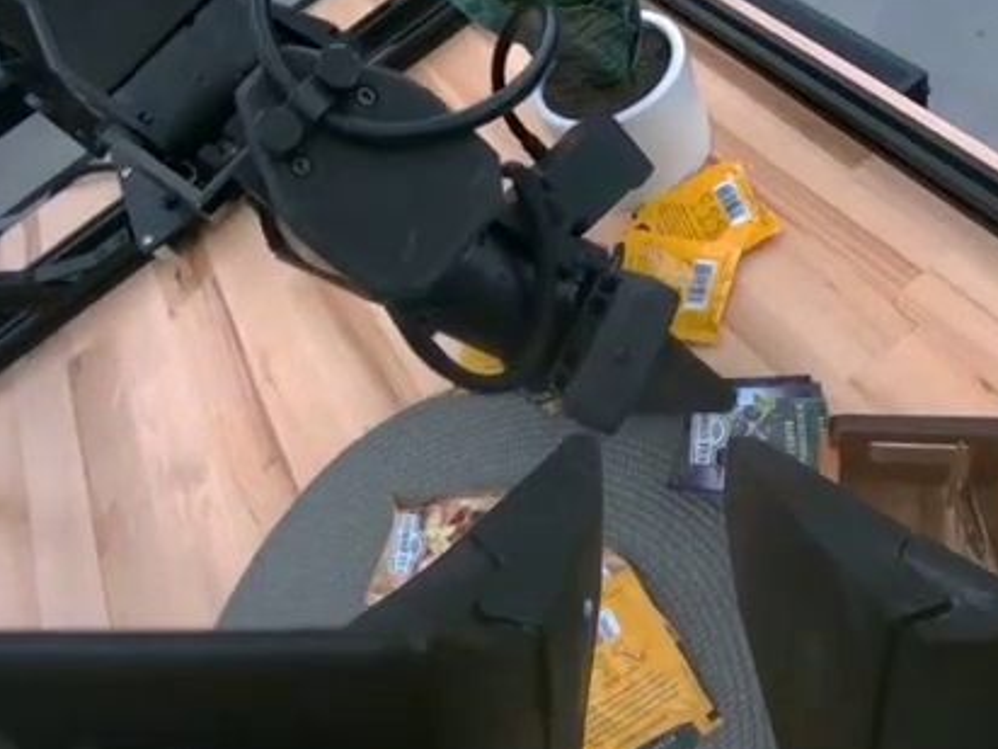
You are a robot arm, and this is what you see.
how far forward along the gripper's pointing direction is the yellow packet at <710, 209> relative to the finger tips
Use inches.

14.1

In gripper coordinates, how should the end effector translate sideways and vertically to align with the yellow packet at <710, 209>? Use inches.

2.2 right; 1.5 down

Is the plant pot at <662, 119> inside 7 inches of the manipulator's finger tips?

no

